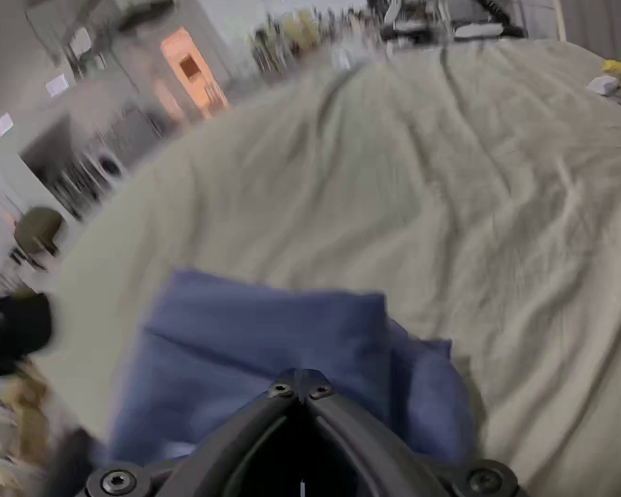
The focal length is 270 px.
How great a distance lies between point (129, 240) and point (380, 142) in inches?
20.91

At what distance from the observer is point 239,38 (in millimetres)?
5285

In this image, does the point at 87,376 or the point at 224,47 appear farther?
the point at 224,47

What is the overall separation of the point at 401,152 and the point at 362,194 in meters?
0.090

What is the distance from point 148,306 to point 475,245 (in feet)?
1.218

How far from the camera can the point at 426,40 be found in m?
2.626

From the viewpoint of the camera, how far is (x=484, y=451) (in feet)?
0.327

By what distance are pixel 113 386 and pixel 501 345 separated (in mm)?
381

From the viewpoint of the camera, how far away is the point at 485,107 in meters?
0.318

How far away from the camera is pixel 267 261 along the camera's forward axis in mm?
269

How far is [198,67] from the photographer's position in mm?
5703

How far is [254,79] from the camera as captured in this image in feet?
17.884

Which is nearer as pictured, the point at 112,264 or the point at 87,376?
the point at 87,376

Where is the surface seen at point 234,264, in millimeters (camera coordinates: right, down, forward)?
(-85, 17, 286)

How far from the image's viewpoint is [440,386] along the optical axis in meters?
0.114

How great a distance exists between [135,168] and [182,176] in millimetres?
2237

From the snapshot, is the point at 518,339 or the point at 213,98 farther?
the point at 213,98

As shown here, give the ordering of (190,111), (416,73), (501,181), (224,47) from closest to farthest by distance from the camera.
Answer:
(501,181), (416,73), (224,47), (190,111)

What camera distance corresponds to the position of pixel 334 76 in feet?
2.376

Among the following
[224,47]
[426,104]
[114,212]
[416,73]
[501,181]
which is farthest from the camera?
[224,47]

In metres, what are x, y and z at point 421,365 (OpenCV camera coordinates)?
(0.060, 0.062, 0.125)

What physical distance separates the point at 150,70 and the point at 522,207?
8698 mm

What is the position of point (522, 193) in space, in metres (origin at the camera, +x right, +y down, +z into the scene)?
(0.205, -0.055, 0.201)
